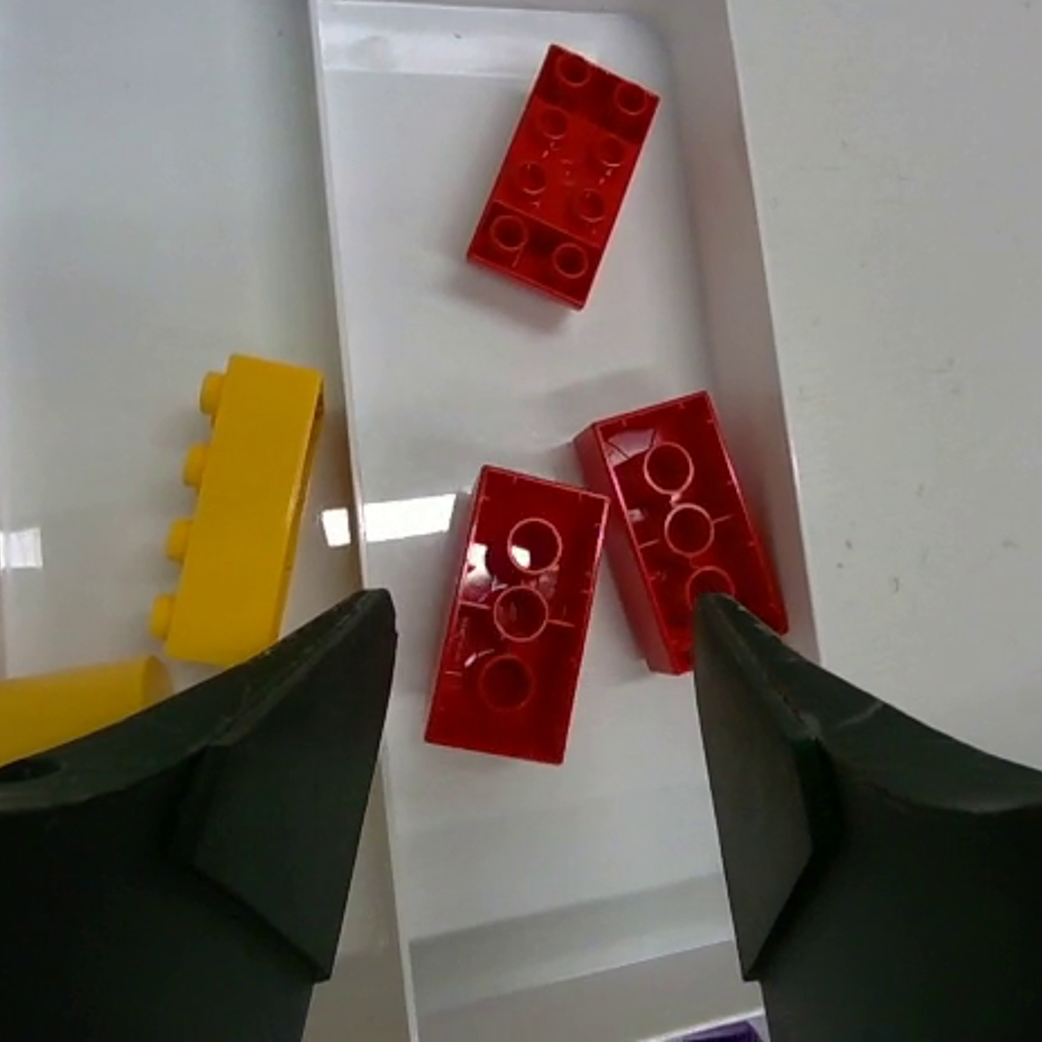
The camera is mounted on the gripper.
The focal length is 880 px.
### On screen, must the red lego at 576,144 move down or up to reach the clamped red brick at 686,542? Format: JSON
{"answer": "down"}

### Based on the image, is the red lego at 576,144 less than 6.9 cm across? Format: JSON
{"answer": true}

### Camera stays still; the clamped red brick at 686,542 moves. Right or left to be horizontally centred? Format: JSON
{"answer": "left"}

